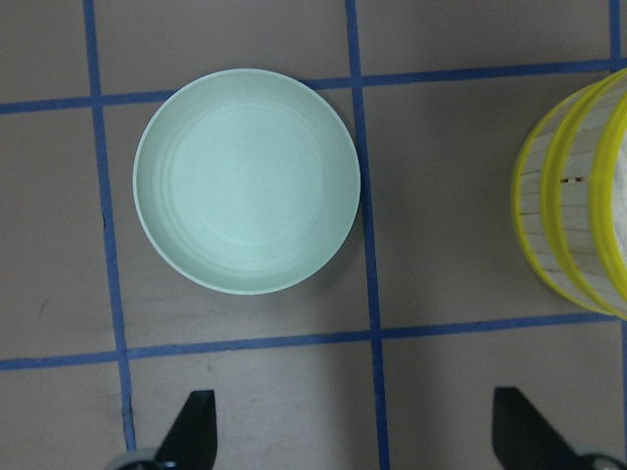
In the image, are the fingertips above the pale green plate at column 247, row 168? no
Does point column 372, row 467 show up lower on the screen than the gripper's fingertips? yes
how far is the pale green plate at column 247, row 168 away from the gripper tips 29.7 cm
